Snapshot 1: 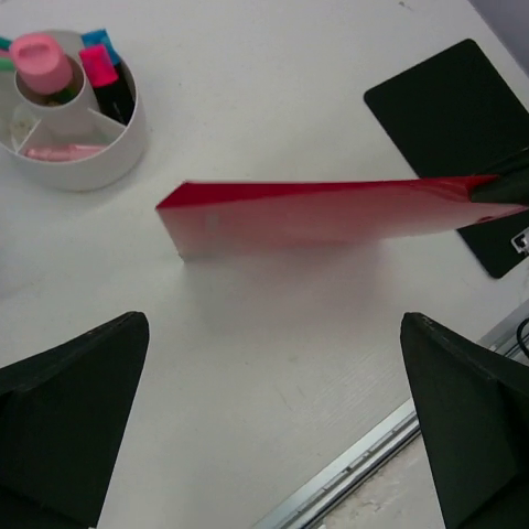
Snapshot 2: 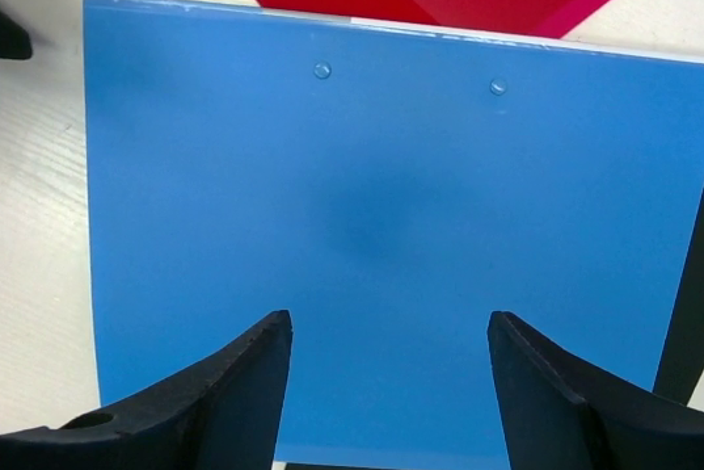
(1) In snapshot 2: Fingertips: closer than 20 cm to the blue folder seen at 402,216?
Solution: Yep.
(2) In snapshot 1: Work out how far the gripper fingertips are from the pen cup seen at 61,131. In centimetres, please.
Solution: 38.0 cm.
